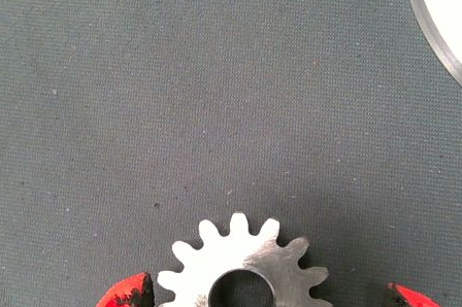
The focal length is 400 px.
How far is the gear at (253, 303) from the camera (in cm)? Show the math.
True span: about 4.2 cm
Endpoints: (165, 303), (330, 303)
Apparent span = 330 - 165 = 165 px
Distance from the camera = focal length * true span / apparent span = 400 * 4.2 / 165 = 10.2 cm
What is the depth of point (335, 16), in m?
0.122
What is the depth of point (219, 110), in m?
0.122
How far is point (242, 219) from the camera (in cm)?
10.8
